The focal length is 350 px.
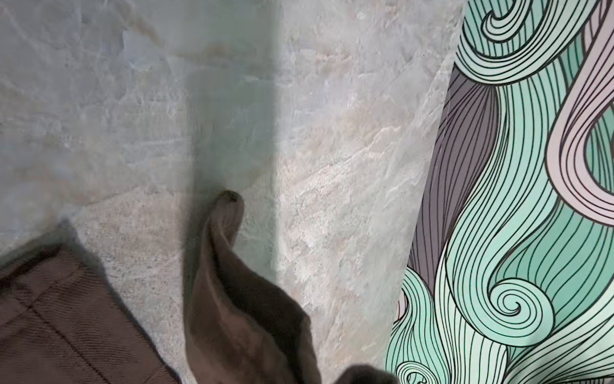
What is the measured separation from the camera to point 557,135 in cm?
45.6

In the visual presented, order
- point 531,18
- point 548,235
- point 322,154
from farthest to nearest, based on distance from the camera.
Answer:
point 548,235
point 531,18
point 322,154

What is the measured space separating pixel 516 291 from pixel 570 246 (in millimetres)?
110

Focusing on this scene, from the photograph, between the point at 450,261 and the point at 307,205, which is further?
the point at 450,261

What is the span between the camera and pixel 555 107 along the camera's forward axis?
450 millimetres

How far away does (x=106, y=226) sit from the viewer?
0.589ft

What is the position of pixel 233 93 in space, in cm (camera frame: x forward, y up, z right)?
(21.8, 5.2, -4.2)

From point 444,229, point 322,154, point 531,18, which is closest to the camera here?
point 322,154

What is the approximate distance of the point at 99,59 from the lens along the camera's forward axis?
0.160 meters

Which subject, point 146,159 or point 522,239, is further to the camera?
point 522,239

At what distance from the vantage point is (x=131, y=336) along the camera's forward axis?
207mm

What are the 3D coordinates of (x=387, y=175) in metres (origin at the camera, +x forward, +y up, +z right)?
(0.429, 0.016, 0.099)

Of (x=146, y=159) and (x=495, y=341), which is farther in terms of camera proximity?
(x=495, y=341)

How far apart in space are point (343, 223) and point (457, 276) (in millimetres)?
346

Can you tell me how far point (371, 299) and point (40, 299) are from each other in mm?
448

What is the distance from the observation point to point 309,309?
1.245 feet

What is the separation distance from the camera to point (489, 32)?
0.475 meters

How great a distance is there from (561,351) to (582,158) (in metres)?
0.304

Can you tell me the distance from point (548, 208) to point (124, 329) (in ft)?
1.763

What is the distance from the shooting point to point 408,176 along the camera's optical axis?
48.8 cm

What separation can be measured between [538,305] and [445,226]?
18.8 cm

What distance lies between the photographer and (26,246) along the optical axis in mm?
155

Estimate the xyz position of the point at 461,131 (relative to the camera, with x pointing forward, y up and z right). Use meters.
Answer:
(0.532, 0.081, 0.234)
